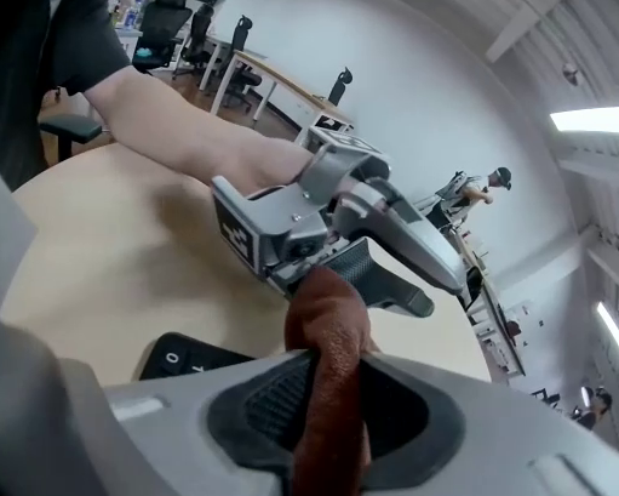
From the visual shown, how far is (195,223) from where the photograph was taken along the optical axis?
0.543ft

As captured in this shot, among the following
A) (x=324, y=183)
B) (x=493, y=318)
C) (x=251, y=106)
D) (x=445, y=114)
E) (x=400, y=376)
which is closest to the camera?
(x=400, y=376)

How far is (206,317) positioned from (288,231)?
93mm

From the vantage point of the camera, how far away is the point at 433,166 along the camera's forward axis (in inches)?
88.30

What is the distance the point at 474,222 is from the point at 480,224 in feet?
0.372

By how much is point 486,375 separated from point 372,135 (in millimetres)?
3091

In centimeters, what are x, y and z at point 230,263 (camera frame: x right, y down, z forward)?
(-7.2, 1.4, 16.3)

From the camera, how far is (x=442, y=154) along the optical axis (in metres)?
2.103

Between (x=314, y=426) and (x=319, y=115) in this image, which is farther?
(x=319, y=115)

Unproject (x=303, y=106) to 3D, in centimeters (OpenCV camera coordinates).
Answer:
(-17.0, -241.1, 274.1)

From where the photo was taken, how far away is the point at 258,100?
2.970m

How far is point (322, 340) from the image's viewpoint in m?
0.085

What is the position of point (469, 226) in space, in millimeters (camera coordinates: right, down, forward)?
(2493, -394, 2240)

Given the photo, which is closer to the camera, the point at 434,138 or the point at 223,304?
the point at 223,304

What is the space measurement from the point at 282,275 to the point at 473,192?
87.92 inches

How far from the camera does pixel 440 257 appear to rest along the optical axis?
9.7 cm

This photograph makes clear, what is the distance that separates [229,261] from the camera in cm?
16.3

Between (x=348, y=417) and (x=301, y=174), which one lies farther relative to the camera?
(x=301, y=174)

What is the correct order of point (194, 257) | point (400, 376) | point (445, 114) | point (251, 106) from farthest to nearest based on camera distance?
point (251, 106) > point (445, 114) > point (194, 257) > point (400, 376)

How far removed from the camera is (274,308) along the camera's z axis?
0.524 ft

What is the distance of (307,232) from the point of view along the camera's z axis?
0.350 feet

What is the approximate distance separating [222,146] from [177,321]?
135 mm

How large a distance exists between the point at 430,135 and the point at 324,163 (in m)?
3.049
